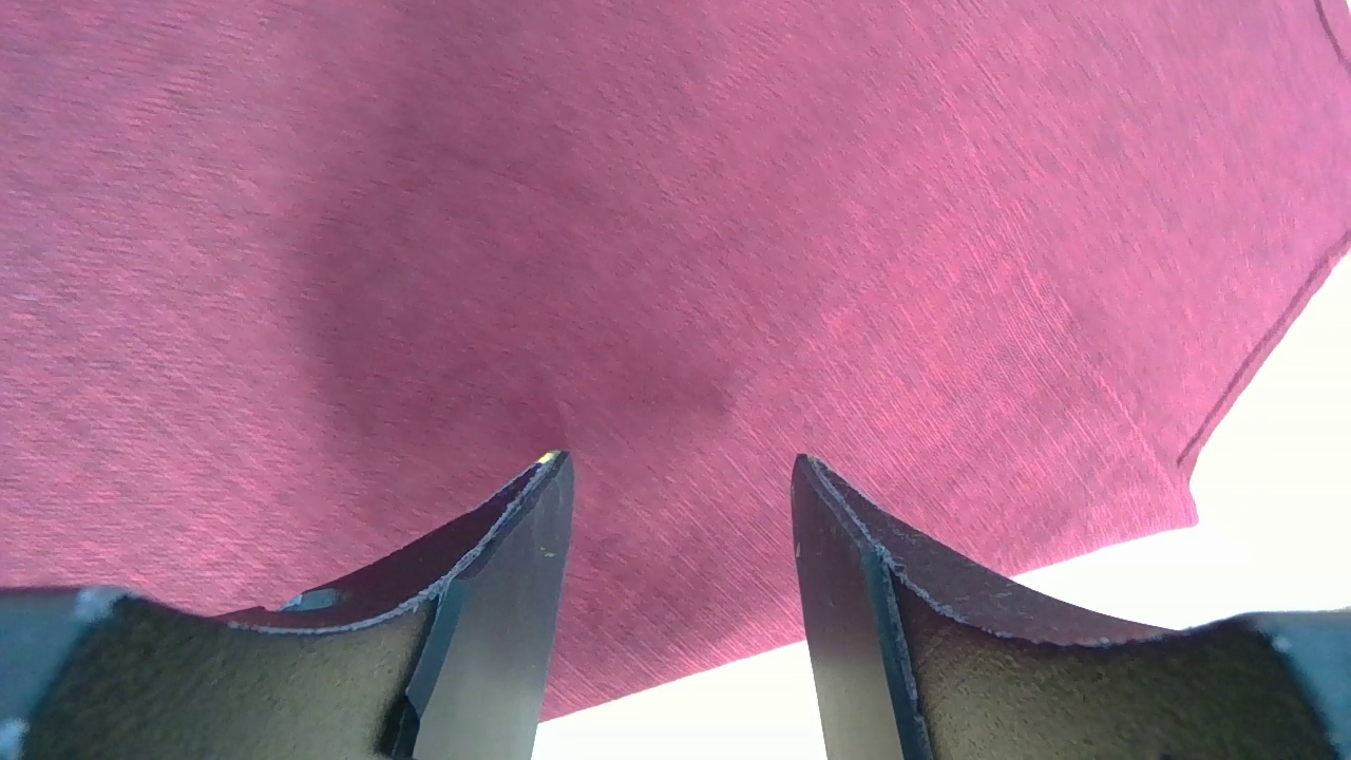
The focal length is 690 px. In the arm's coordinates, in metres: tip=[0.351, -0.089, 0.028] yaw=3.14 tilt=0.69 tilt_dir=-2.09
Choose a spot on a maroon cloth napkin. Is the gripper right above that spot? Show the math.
Maroon cloth napkin: at (429, 239)
Spot straight below the gripper: (652, 443)
Offset right in the image ≈ -0.046 m
Offset up in the image ≈ 0.050 m
Image right, in the arm's axes = (cos(yaw), sin(yaw)) = (cos(3.14), sin(3.14)) = (-1.000, 0.002)
Image up, in the arm's axes = (-sin(yaw), cos(yaw)) = (-0.002, -1.000)
Move = offset right * image right + offset up * image up = -0.046 * (-1.000, 0.002) + 0.050 * (-0.002, -1.000) = (0.046, -0.050) m
New position = tip + move = (0.351, -0.089) + (0.046, -0.050) = (0.397, -0.139) m
Distance to move = sqrt(0.046^2 + (-0.050)^2) = 0.068 m
Lined up (within 0.02 m)? 0.068 >= 0.02, so no
